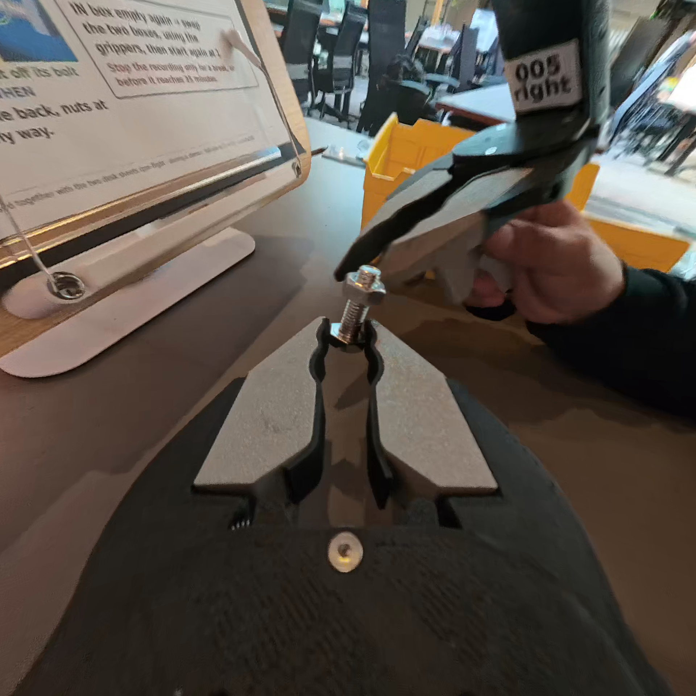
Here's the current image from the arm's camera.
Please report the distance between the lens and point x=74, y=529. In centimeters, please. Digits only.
14.2

